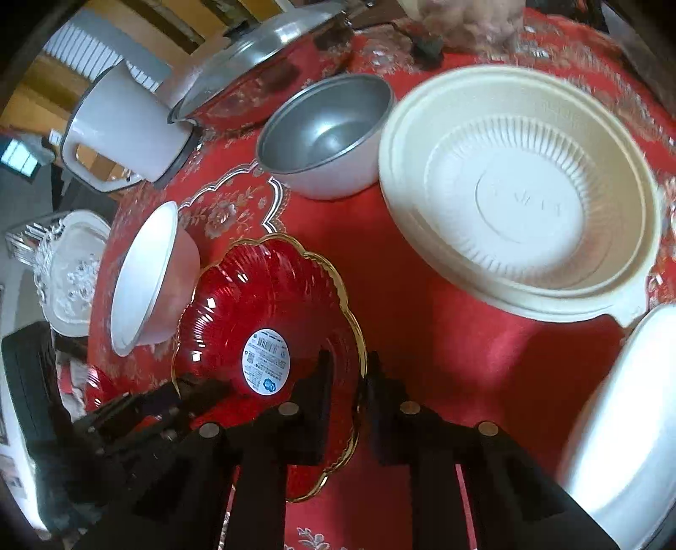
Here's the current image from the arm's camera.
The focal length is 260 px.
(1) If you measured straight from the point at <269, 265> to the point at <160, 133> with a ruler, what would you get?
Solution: roughly 36.8 centimeters
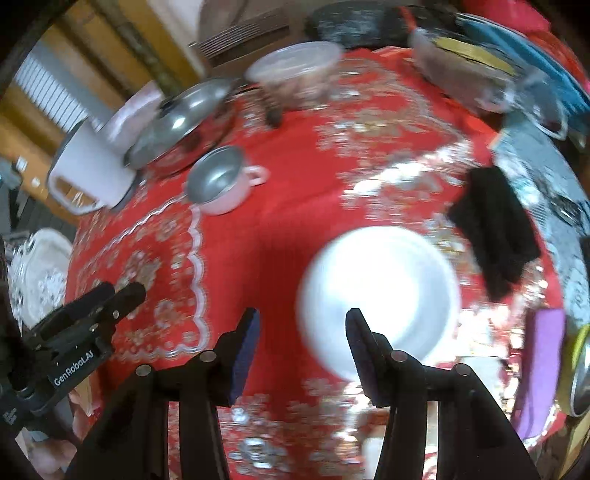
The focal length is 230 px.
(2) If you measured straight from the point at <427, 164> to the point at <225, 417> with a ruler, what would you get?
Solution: roughly 40.4 centimeters
